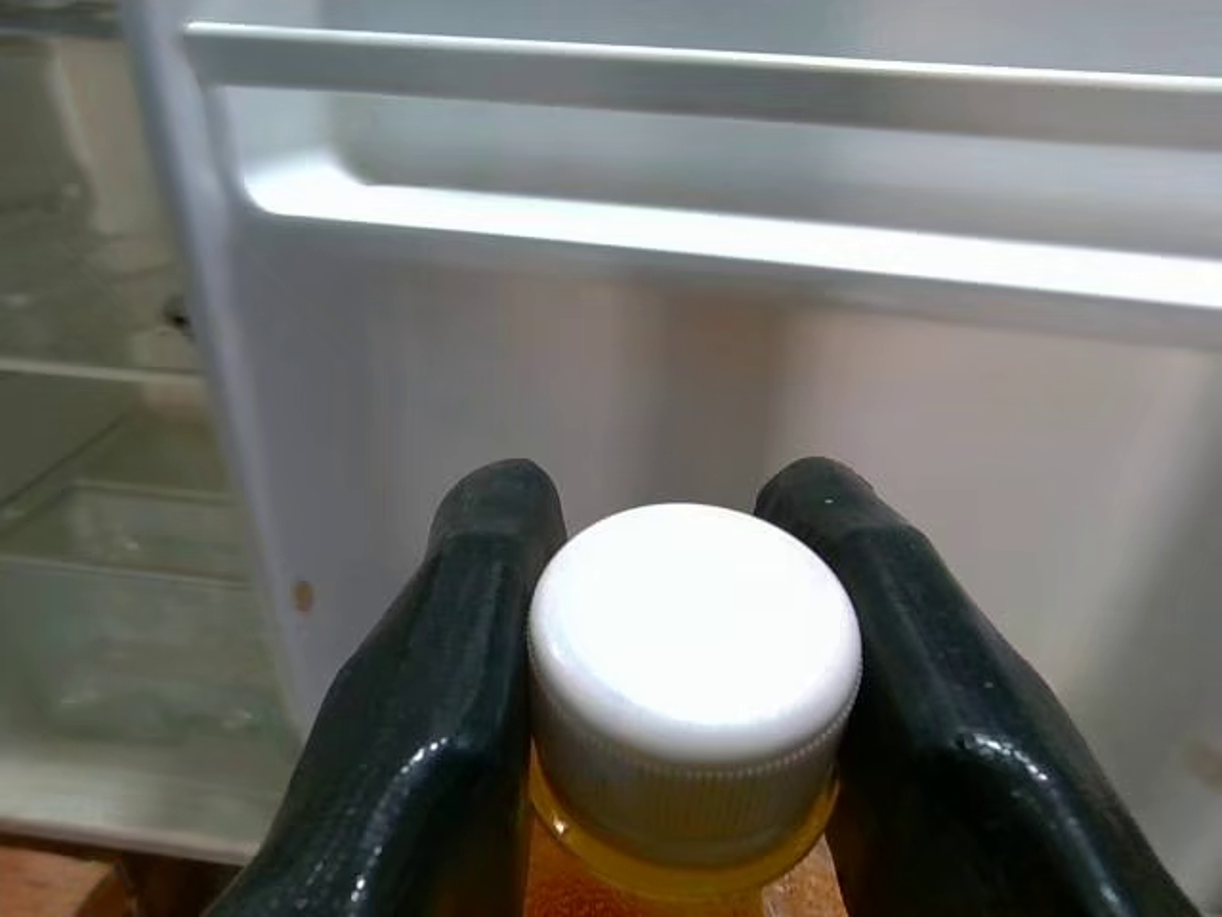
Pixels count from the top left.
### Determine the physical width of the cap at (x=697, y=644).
It's about 1.0 in across.

